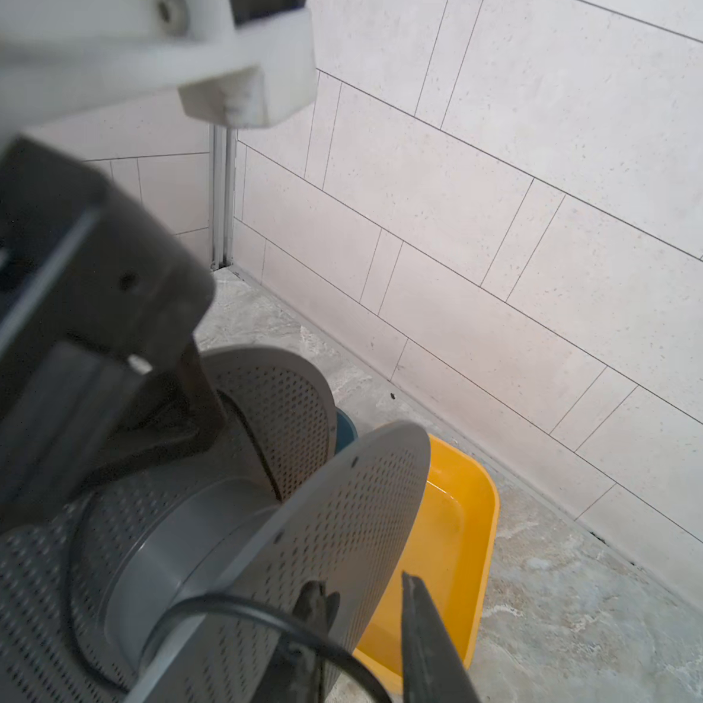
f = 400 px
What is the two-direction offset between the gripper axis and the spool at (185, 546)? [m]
Aligning the claw with the spool at (185, 546) in the gripper frame takes 0.060 m left and 0.024 m down.
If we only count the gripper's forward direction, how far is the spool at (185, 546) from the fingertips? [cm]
The approach depth from the fingertips to the spool at (185, 546) is about 3.7 cm.
